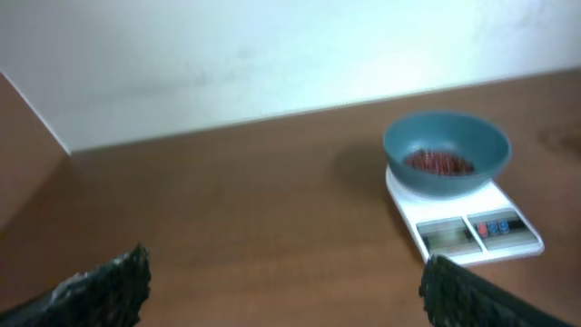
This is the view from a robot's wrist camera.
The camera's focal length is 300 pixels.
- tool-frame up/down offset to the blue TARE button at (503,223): 17.8 cm down.
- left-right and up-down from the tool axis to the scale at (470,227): 24.8 cm to the right, then 18.4 cm down.
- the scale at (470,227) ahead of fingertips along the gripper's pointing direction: 25.4 cm.
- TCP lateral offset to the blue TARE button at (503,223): 29.1 cm to the right.
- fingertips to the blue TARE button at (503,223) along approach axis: 25.4 cm.
